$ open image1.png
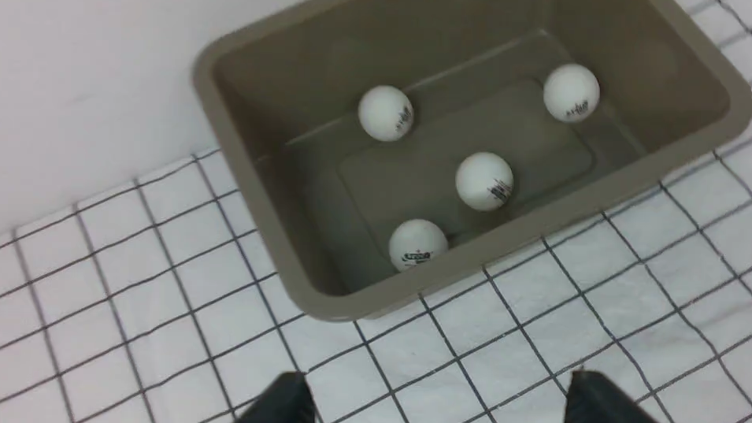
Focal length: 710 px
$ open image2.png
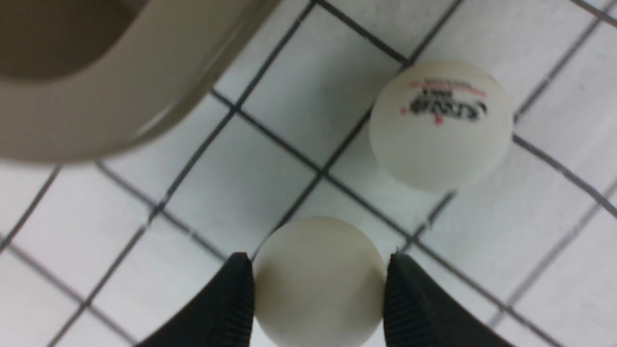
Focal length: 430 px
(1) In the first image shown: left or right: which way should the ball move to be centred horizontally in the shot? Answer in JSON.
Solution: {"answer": "left"}
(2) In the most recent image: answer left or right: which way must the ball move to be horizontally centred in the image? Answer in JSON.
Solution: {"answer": "left"}
